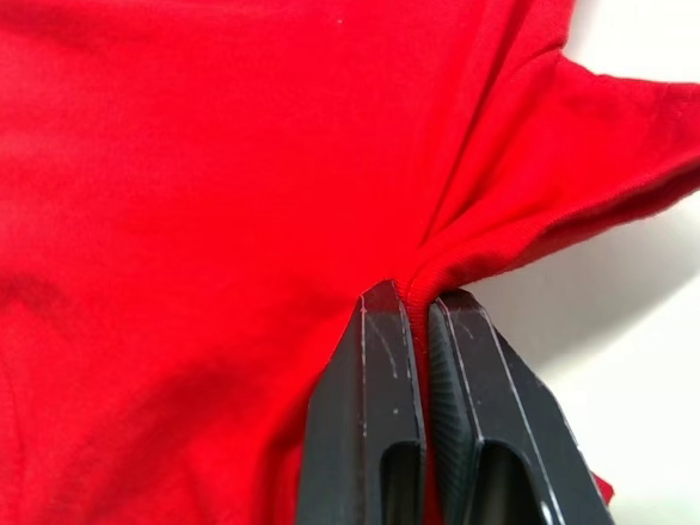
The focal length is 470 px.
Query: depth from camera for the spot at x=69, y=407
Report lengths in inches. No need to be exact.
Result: 5 in or so.
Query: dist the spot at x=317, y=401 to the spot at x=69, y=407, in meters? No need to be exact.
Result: roughly 0.08 m
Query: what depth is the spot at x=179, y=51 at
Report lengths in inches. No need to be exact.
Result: It's about 5 in away.
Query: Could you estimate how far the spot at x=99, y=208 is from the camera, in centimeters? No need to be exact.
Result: Maybe 13 cm.
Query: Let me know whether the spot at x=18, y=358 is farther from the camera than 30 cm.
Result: no
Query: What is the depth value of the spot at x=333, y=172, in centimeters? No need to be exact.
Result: I'd estimate 11 cm.
